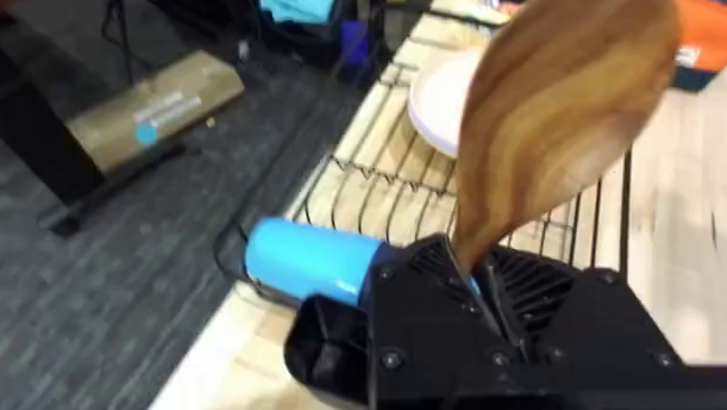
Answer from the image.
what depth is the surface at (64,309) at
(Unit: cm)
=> 117.7
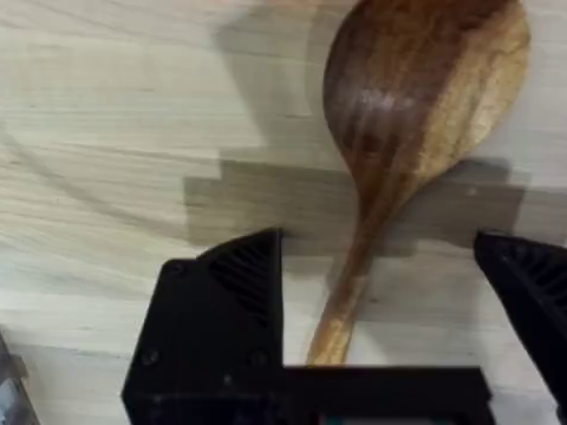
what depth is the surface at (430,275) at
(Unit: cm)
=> 22.2
